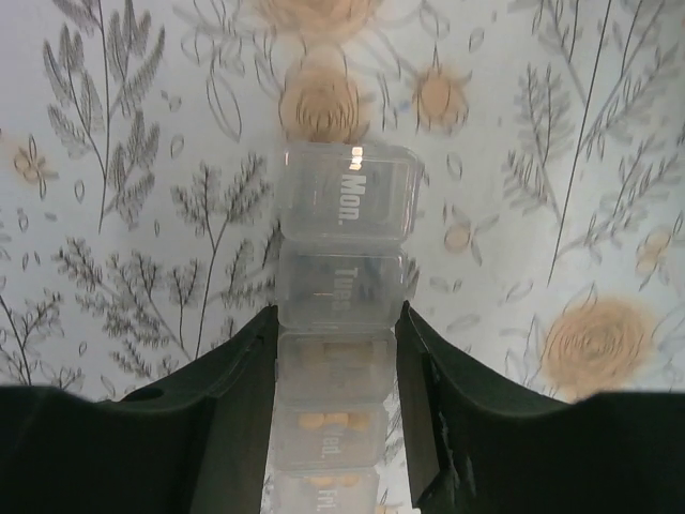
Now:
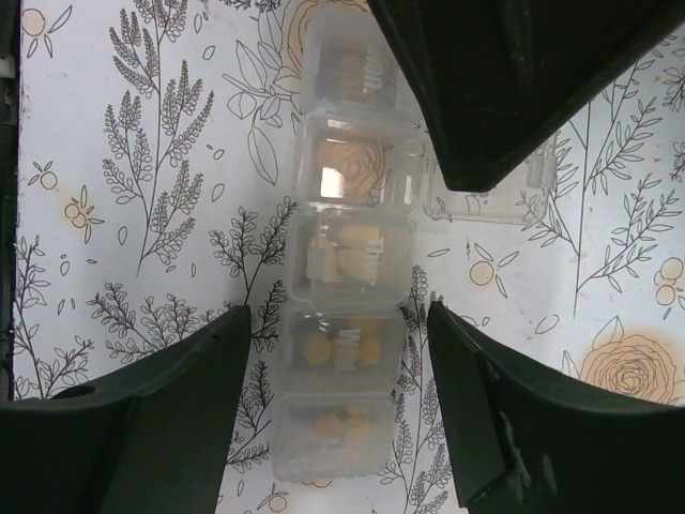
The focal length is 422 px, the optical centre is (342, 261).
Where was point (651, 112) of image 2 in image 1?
[667, 64]
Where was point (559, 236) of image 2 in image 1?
[543, 201]
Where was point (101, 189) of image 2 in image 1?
[50, 139]
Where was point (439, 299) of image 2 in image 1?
[411, 263]
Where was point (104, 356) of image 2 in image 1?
[75, 310]
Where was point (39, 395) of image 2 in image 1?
[16, 343]
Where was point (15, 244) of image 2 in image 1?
out of view
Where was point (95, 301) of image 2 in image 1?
[60, 256]
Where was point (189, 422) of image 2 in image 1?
on the gripper
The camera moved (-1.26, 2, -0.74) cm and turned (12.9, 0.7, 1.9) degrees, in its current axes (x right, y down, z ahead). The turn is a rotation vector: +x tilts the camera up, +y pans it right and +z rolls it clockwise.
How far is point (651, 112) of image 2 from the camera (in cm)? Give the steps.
Same point in image 1: (667, 64)
Lens distortion: small
Without the rotation = (667, 64) rotated by (-12.9, -0.7, -1.9) degrees = (630, 162)
Disparity in y = 162 - 112 = 50 px
Pixels from centre = 162 - 261 = -99 px
Depth = (focal length * move down - pixels from centre * move ahead) / disparity = (422 * 2 - (-99) * (-0.74)) / 50 = (844 - 73.26) / 50 = 770.74 / 50 = 15.4 cm
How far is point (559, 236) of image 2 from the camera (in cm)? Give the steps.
Same point in image 1: (543, 201)
Lens distortion: small
Without the rotation = (543, 201) rotated by (-12.9, -0.7, -1.9) degrees = (535, 290)
Disparity in y = 290 - 236 = 54 px
Pixels from centre = 290 - 261 = 29 px
Depth = (focal length * move down - pixels from centre * move ahead) / disparity = (422 * 2 - 29 * (-0.74)) / 54 = (844 - (-21.46)) / 54 = 865.46 / 54 = 16.0 cm
